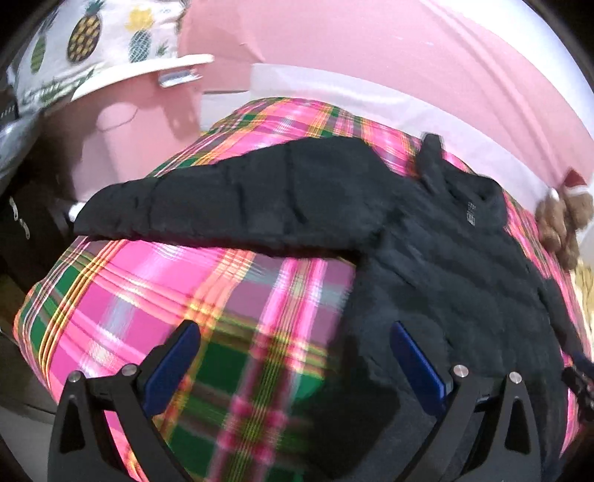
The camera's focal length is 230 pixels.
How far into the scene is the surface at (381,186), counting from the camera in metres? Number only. 0.253
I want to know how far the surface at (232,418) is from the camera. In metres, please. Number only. 0.126
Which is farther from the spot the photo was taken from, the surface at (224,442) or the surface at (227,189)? surface at (227,189)
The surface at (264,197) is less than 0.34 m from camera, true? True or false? True
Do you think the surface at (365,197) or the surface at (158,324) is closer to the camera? surface at (158,324)
